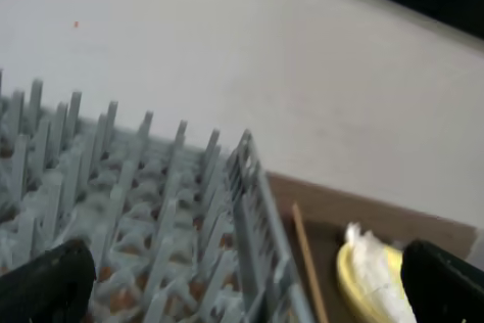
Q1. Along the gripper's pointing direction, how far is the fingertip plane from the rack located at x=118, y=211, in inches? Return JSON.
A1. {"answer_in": 9.6}

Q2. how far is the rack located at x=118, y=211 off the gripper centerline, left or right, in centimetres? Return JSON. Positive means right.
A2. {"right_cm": -14.7}

